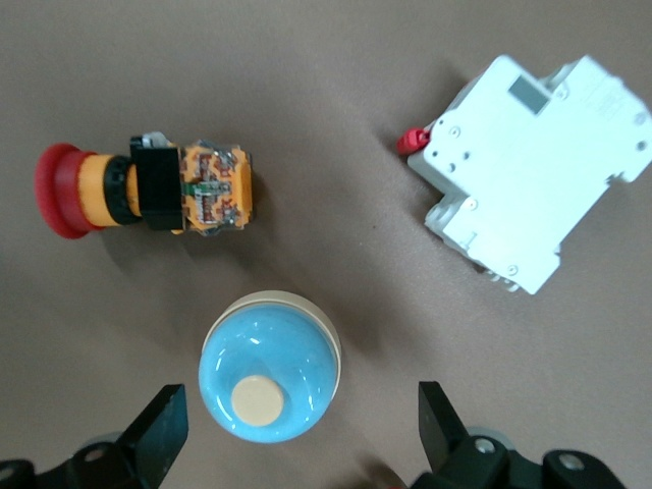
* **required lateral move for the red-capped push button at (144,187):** left
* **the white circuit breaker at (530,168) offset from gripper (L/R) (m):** 0.082 right
